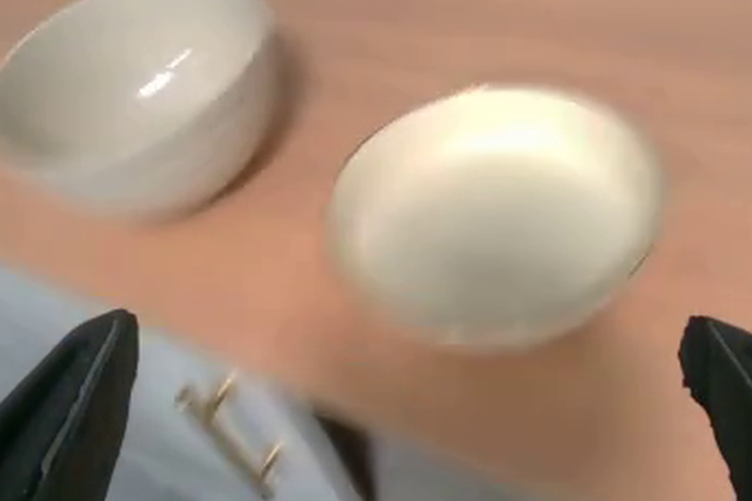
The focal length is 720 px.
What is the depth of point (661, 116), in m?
0.350
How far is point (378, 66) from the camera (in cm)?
40.7
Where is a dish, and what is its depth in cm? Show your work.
Pixel: (495, 212)
Endpoints: (330, 216), (659, 216)
Size in pixels = 659 - 330 = 329 px
Physical size ≈ 14.0 cm
Distance from the camera = focal length · physical size / size in pixels = 720 · 14.0 / 329 = 30.6 cm
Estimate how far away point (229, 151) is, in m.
0.335
